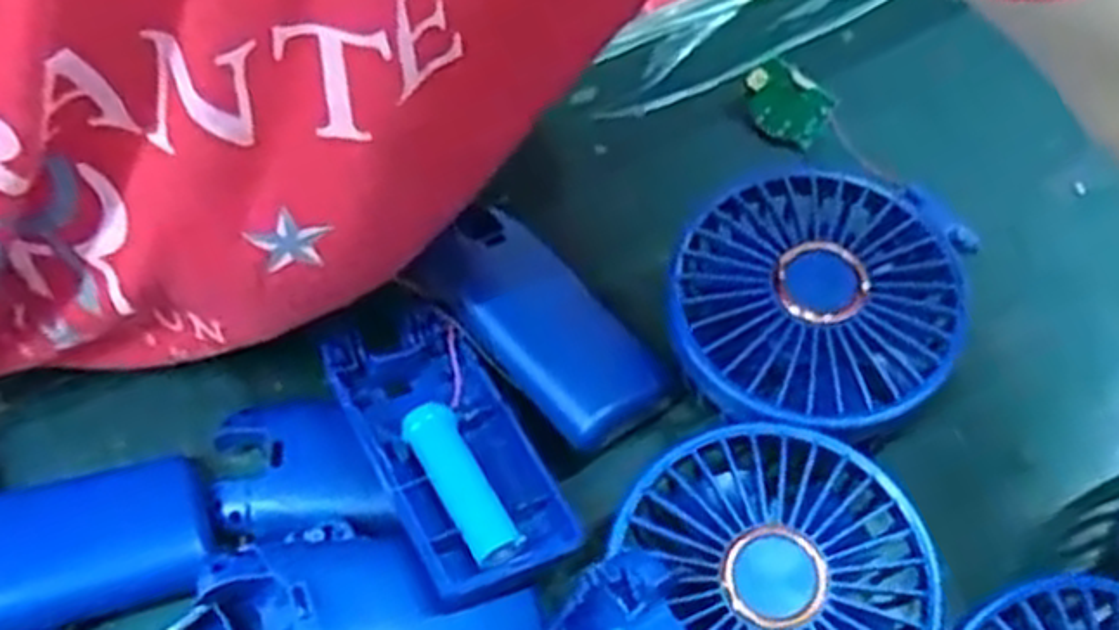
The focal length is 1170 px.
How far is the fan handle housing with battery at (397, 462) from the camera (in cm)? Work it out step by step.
Edge pixels: (356, 329), (501, 588)
Physical span ≈ 8.8 cm
Span in the image = sqrt((501 - 356)^2 + (588 - 329)^2) = 297 px
Depth = focal length * physical span / span in the image = 1170 * 8.8 / 297 = 34.7 cm
